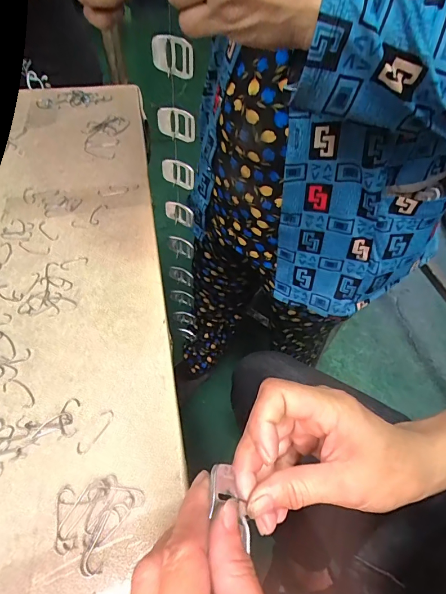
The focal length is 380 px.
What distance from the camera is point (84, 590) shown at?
26.1cm

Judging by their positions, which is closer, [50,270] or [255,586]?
[255,586]

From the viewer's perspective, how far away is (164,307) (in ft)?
1.31

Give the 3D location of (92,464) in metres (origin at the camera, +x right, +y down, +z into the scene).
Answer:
(-0.106, 0.137, 0.309)

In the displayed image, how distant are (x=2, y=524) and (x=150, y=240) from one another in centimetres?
30.4

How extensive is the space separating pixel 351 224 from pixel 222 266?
28.0cm

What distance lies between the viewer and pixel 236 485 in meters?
0.21

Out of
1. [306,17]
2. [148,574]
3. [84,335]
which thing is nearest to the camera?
[148,574]

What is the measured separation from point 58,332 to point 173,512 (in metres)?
0.20

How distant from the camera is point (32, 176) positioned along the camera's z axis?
515mm

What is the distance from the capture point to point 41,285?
0.41 m

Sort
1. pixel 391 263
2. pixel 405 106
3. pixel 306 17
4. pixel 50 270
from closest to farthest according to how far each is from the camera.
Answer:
pixel 306 17 < pixel 405 106 < pixel 50 270 < pixel 391 263

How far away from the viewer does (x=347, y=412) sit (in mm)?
206

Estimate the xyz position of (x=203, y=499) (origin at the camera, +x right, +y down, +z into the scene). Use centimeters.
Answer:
(-0.9, 9.2, 17.1)

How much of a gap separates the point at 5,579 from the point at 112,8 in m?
0.42

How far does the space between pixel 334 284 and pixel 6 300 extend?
1.288 feet

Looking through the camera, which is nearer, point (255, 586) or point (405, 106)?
point (255, 586)

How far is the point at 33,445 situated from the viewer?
1.033ft

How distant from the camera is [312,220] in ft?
1.47

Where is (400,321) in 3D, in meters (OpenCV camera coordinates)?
(0.656, 0.091, 1.401)

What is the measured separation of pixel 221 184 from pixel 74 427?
33.7 centimetres

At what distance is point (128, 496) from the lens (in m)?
0.29

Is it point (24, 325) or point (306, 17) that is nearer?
point (306, 17)
